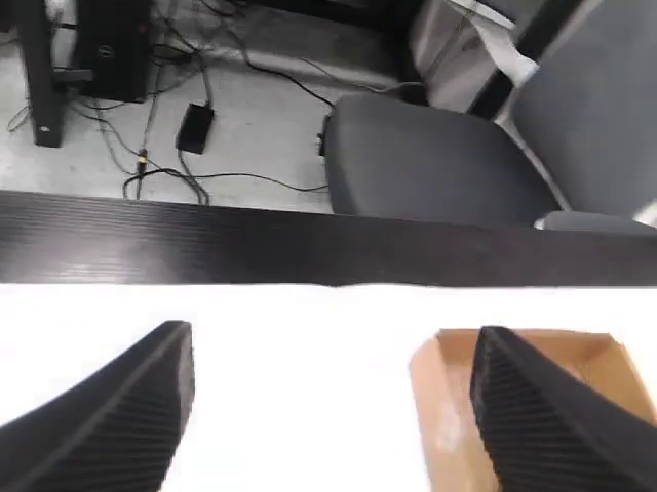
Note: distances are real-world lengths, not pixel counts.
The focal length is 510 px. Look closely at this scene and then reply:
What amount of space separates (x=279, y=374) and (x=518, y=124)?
97.8cm

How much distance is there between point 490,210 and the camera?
3.124 ft

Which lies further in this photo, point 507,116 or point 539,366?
point 507,116

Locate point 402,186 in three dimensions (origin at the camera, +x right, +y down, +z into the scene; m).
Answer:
(0.133, -0.069, 0.917)

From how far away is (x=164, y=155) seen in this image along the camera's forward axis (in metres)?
1.366

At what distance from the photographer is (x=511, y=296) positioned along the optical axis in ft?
1.358

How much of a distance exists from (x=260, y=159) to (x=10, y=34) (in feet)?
2.611

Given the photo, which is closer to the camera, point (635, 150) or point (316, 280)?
point (316, 280)

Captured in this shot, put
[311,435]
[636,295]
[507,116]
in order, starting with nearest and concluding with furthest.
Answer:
[311,435] → [636,295] → [507,116]

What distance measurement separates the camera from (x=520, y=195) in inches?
40.15

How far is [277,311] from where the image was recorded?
1.107 ft

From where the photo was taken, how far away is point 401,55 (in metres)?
1.972

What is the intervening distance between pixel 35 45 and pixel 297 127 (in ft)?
2.462

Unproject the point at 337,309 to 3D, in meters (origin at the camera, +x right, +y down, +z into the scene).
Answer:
(0.005, 0.059, 0.352)

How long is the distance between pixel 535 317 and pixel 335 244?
0.172m

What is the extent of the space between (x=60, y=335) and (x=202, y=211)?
4.95 inches

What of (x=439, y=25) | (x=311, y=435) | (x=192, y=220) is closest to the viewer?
(x=311, y=435)

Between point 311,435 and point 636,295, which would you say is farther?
point 636,295

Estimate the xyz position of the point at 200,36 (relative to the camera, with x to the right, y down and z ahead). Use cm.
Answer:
(-43.2, -63.1, 171.3)

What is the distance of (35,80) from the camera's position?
1113 millimetres

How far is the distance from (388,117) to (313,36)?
1036 mm

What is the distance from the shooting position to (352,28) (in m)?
2.047

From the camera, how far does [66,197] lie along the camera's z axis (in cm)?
34.4
